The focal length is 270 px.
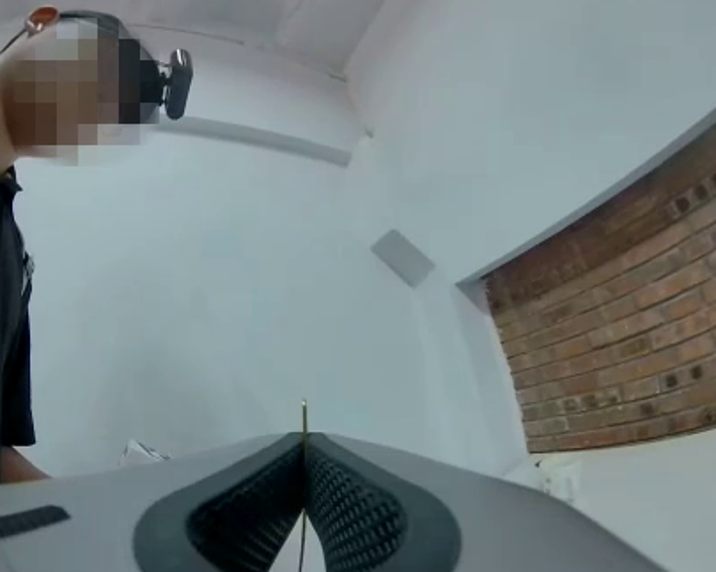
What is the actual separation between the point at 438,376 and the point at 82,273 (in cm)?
117.8

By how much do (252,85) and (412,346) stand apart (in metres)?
1.515

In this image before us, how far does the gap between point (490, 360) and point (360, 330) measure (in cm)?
48.6

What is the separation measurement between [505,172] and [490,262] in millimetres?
304

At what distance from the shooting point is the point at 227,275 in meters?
0.720

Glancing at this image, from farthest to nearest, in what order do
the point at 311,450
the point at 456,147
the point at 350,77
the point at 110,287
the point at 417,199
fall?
1. the point at 350,77
2. the point at 417,199
3. the point at 456,147
4. the point at 110,287
5. the point at 311,450

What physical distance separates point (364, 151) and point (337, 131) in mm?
275

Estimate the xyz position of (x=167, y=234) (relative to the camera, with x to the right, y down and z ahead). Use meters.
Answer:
(-0.561, -0.165, 0.674)

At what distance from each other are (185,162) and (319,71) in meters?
1.403

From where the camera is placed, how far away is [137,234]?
2.039 ft

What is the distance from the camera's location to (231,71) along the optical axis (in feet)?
3.920

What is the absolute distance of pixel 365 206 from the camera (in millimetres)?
1123

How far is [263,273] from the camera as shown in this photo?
0.786 metres

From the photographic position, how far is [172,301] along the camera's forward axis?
1.960 feet

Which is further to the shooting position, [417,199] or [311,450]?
[417,199]

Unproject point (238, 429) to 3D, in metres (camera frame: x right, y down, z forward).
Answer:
(-0.277, 0.342, 0.539)

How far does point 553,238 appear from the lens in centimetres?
83.0

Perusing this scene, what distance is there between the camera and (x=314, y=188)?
1.109 meters

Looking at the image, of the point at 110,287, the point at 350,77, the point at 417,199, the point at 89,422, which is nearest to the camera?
the point at 89,422

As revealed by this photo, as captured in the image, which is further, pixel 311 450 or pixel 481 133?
pixel 481 133

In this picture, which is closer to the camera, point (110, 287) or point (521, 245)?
point (110, 287)

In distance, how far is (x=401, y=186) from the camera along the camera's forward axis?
1137 millimetres

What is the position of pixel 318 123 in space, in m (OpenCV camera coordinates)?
(-0.184, -0.849, 1.277)
